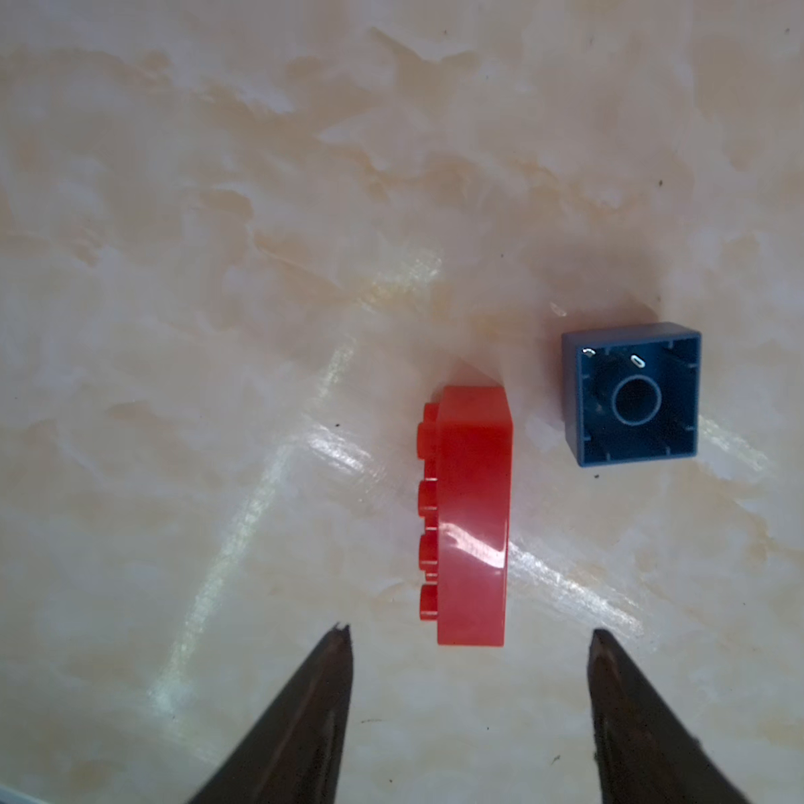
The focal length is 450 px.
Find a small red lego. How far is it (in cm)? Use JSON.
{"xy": [467, 428], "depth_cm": 11.3}
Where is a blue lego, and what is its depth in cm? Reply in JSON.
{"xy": [632, 370], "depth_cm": 11.9}
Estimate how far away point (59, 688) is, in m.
0.17
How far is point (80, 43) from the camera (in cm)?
11.8
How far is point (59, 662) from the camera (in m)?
0.17
